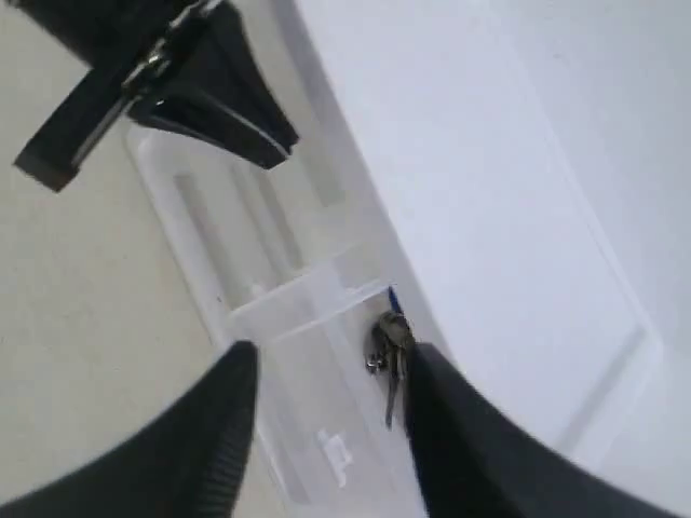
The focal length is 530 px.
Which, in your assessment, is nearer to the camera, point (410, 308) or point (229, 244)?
point (410, 308)

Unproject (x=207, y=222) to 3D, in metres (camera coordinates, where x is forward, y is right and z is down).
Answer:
(0.462, -0.118, -0.012)

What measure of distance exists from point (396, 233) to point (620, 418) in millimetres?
206

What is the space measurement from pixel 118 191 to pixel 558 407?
0.352 meters

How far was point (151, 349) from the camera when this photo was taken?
1.325 ft

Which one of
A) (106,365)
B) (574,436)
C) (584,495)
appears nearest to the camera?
(584,495)

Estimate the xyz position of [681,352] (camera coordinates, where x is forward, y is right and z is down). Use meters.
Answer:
(0.419, 0.264, 0.090)

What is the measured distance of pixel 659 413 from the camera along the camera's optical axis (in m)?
0.437

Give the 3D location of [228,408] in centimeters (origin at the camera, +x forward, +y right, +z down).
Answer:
(8.7, -1.9, 2.8)

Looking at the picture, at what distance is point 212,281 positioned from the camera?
17.81 inches

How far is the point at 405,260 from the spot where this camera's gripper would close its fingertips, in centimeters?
13.8

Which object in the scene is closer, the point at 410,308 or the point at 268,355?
the point at 410,308

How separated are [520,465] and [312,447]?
1.391 feet

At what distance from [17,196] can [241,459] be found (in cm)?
35.7

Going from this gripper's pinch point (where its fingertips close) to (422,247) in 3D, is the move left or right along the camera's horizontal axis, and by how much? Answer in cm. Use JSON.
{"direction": "right", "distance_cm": 3.9}

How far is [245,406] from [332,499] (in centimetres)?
41.4

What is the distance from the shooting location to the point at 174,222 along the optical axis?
0.448 meters

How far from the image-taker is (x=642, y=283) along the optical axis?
0.420 metres

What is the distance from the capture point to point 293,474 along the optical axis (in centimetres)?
44.3

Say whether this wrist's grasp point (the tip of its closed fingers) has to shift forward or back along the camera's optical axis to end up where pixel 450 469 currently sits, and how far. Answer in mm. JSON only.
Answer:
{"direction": "back", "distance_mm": 34}

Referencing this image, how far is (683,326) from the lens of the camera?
0.413 m

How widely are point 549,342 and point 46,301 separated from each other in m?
0.328

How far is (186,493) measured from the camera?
0.063 meters

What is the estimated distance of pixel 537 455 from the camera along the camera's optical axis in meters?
0.075

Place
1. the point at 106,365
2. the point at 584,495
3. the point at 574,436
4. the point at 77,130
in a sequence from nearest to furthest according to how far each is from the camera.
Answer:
the point at 584,495 → the point at 77,130 → the point at 574,436 → the point at 106,365

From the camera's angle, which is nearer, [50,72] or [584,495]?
[584,495]

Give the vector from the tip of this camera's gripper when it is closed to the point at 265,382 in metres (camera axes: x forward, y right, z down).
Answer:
(0.334, -0.067, 0.092)
